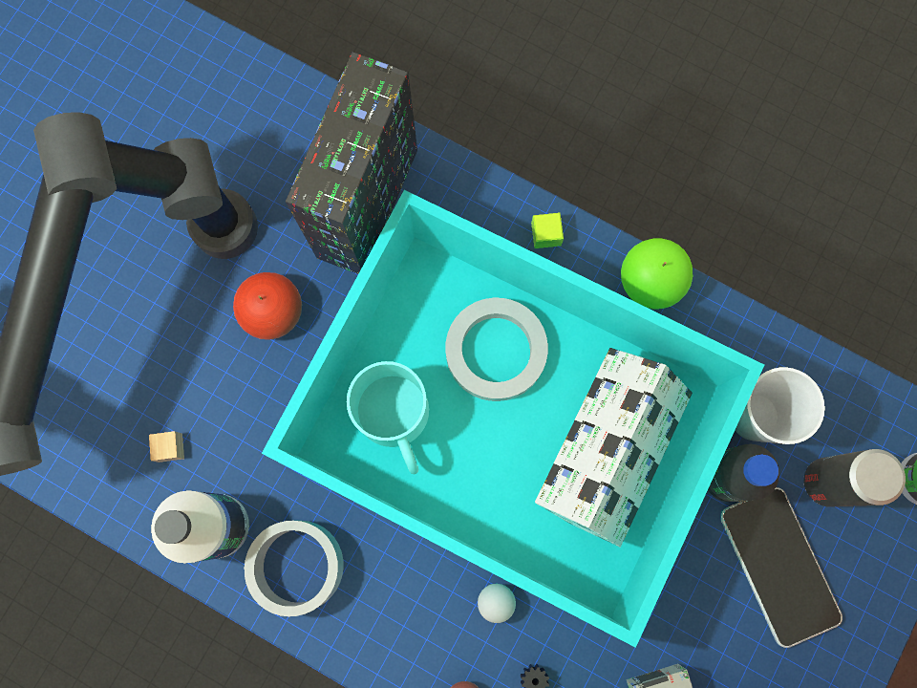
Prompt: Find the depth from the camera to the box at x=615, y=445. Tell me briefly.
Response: Looks like 956 millimetres.

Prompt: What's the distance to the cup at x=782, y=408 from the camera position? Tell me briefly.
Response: 1039 millimetres, roughly.

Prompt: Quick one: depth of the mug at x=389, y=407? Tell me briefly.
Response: 1054 millimetres or so.

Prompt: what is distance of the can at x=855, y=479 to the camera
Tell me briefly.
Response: 913 millimetres.

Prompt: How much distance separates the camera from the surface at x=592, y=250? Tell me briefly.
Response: Around 1092 millimetres.

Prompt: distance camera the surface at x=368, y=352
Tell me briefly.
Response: The surface at x=368, y=352 sits about 1069 millimetres away.

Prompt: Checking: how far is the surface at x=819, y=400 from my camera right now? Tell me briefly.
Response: Estimated at 959 millimetres.

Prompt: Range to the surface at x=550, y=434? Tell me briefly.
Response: That's 1052 millimetres.

